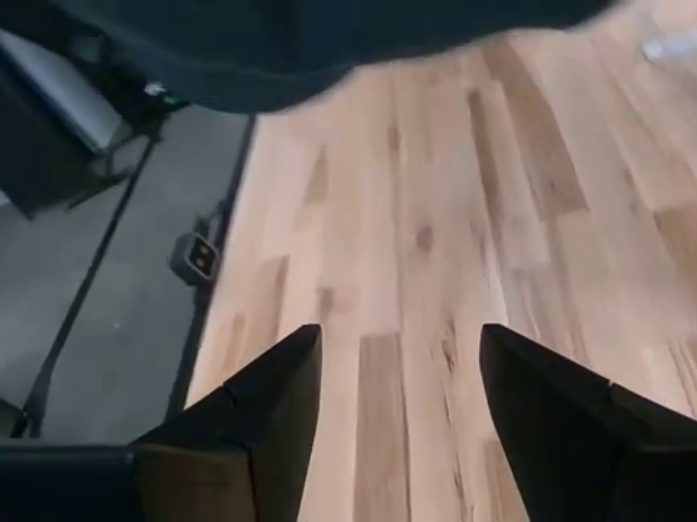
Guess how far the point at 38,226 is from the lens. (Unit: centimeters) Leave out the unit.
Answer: 284.9
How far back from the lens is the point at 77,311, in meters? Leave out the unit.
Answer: 2.181
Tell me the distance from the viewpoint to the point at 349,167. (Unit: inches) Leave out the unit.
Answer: 23.0
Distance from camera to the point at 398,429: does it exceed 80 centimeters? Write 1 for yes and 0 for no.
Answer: 0
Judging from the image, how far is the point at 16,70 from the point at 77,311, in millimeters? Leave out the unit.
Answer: 1447
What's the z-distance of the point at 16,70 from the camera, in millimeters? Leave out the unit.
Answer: 2590
